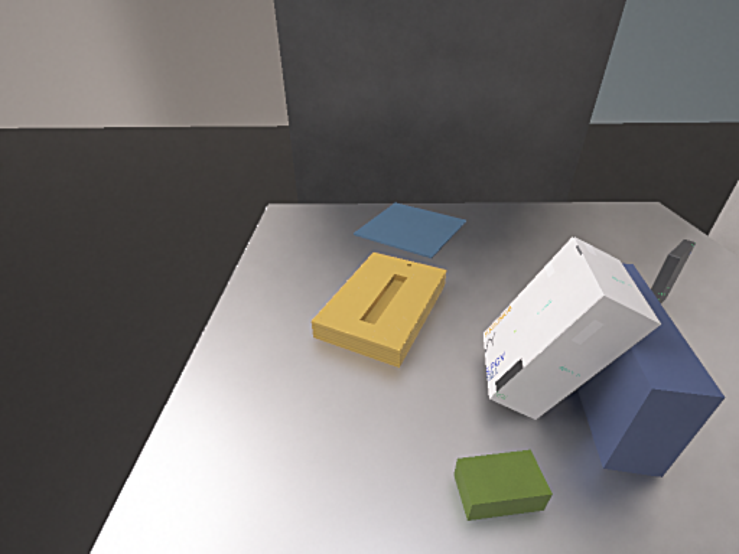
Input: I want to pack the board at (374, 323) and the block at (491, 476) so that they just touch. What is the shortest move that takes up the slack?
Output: 4 inches
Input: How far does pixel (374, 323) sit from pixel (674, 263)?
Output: 10 inches
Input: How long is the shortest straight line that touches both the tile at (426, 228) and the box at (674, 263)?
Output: 8 inches
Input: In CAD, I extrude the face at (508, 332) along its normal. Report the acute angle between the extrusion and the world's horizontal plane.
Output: 25°
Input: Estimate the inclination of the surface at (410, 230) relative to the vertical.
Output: 90°
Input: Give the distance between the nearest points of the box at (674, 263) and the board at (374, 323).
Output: 7 inches
